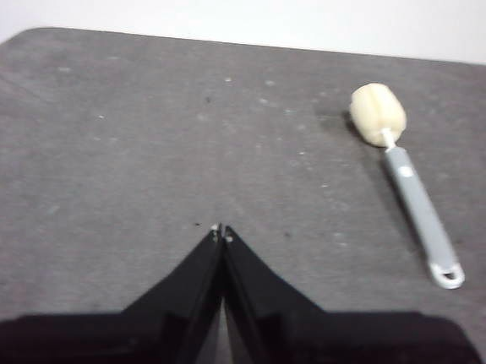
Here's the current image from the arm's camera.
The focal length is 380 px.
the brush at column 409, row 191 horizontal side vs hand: Right.
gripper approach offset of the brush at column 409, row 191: 199 millimeters.
